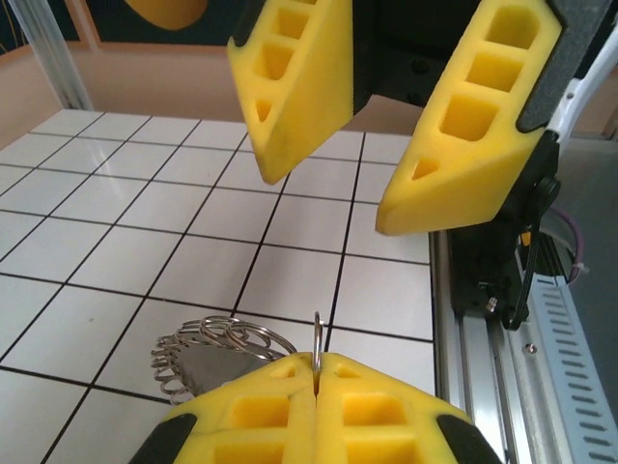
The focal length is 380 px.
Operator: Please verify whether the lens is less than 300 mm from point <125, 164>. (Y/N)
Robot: N
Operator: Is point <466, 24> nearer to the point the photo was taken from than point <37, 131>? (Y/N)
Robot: Y
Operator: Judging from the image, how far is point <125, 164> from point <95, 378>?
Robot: Close to 363 mm.
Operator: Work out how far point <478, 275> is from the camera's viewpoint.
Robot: Looks like 403 mm.
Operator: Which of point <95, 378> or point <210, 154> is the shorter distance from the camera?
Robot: Point <95, 378> is closer.
